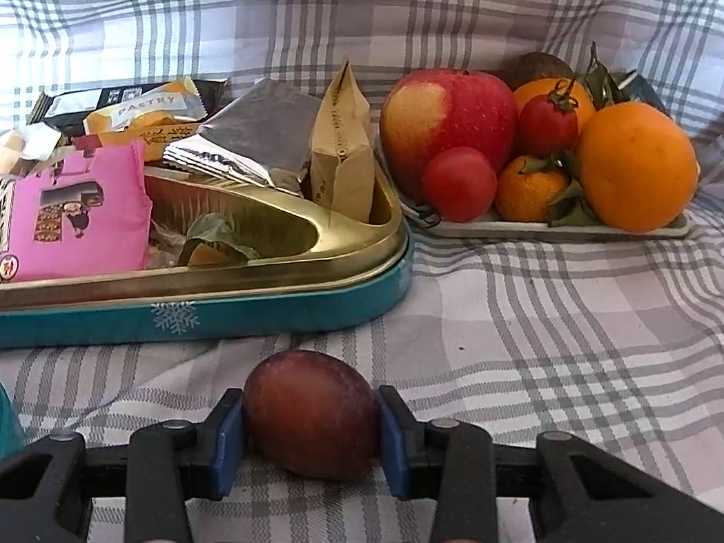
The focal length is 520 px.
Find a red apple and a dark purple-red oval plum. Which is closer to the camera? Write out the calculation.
Red apple: pixel (447, 126), depth ≈ 23.2 cm
Dark purple-red oval plum: pixel (312, 423), depth ≈ 12.7 cm
Depths: 12.7 < 23.2
Answer: dark purple-red oval plum
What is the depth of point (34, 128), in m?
0.265
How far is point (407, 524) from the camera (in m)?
0.129
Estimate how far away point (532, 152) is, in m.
0.242
